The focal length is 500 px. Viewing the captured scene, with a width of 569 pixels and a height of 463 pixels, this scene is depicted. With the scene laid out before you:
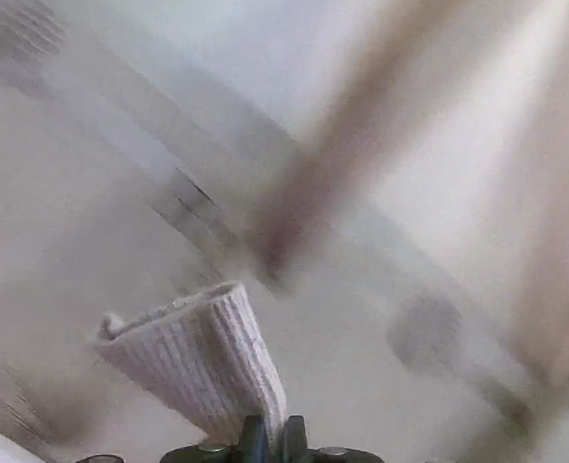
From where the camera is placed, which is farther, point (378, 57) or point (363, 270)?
point (363, 270)

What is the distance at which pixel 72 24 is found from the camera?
34.9cm

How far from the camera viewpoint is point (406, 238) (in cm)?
44.4

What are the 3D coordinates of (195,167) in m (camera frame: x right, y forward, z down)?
(-0.071, 0.400, -0.053)

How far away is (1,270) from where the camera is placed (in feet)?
1.278

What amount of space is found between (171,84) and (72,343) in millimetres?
240

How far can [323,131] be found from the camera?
1.290 ft

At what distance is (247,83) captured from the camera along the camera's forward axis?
0.389 meters

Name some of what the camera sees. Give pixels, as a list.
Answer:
- pale ribbed garment (199, 362)

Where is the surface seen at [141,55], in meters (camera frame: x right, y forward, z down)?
(-0.110, 0.368, -0.140)

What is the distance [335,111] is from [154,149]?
0.146 meters

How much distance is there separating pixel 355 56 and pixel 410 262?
0.624 feet

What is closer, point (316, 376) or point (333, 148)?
point (333, 148)

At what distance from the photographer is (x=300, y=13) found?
38.0 cm

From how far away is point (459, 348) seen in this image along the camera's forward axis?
1.606 ft

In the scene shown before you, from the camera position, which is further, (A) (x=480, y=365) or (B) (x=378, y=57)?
(A) (x=480, y=365)

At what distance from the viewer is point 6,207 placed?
1.238 feet

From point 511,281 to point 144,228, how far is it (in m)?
0.360
